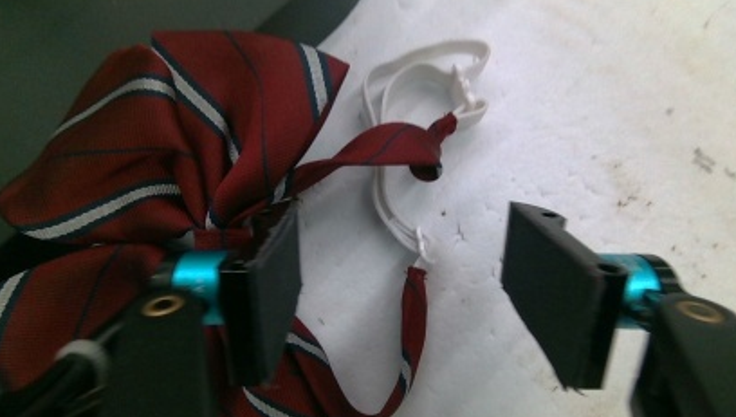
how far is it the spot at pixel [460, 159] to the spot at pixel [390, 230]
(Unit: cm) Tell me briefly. Straight line: 4 cm.
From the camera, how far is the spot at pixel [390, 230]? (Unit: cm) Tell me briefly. 14 cm or so.
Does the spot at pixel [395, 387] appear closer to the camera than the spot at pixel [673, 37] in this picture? Yes
